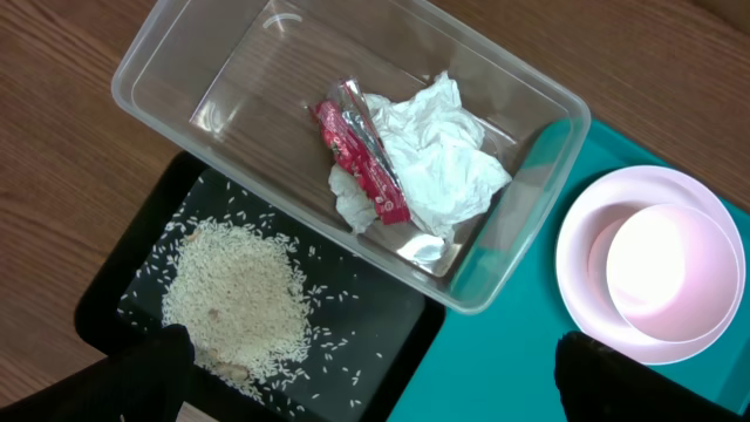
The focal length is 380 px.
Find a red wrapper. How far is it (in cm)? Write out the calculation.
Location: (365, 158)
Edge pixels: (331, 90), (387, 224)
Apparent span = sqrt((387 - 331)**2 + (224 - 90)**2) = 145 px
Real span ~ 12.4 cm
Distance from the camera = focal length * real span / apparent span = 380 * 12.4 / 145 = 32.5 cm
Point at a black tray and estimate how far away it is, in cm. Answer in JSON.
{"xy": [387, 340], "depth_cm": 36.1}
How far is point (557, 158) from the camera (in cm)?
29.2
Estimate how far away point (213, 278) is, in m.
0.353
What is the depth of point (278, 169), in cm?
36.8
